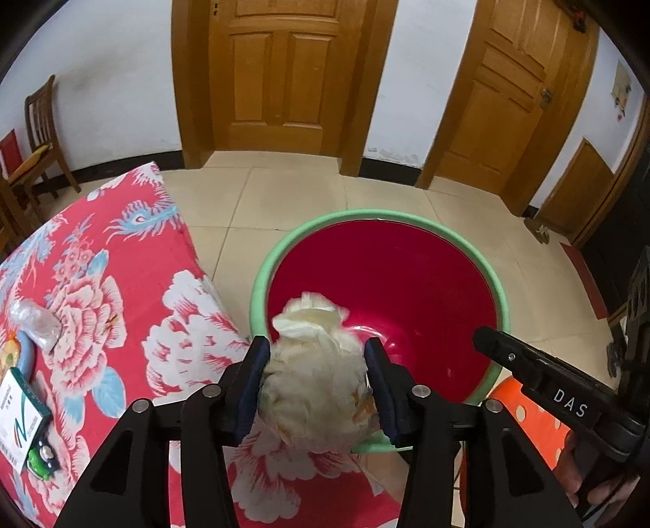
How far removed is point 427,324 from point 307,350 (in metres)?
0.31

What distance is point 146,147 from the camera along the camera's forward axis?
1.05m

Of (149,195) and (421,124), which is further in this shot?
(421,124)

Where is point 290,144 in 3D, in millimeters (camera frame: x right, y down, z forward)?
(-170, -787, 1325)

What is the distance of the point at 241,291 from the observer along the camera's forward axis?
809 mm

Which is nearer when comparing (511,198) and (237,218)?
(237,218)

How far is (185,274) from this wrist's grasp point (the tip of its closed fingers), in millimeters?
120

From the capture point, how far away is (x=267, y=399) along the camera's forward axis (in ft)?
0.29

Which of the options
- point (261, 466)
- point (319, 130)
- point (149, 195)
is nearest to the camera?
point (261, 466)

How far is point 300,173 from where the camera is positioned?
4.088 ft

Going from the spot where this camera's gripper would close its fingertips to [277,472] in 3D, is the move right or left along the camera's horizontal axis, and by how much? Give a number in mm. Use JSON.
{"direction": "left", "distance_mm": 24}

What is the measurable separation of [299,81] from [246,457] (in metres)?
1.45

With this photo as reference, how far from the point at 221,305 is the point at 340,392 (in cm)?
12.3

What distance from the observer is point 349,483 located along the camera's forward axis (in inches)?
4.30

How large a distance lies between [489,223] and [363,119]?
3.173ft

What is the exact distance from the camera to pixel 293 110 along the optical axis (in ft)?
3.79

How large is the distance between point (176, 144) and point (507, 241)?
78.86 inches

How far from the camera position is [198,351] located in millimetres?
145

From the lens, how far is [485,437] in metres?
0.05

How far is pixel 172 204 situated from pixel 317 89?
4.069 ft

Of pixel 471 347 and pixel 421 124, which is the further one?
pixel 421 124

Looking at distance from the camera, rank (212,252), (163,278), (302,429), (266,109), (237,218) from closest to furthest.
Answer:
(302,429) → (163,278) → (212,252) → (237,218) → (266,109)

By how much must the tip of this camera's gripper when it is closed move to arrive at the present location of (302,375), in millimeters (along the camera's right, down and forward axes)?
(-6, 1, -43)

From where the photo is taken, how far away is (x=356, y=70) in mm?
933

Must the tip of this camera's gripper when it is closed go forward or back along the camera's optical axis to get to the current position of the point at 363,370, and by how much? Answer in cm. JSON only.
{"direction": "back", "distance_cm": 3.8}

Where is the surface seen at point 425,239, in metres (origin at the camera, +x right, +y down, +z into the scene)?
(0.128, -0.046, 0.282)

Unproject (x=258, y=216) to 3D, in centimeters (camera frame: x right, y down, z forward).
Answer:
(-26.1, -26.2, 102.4)
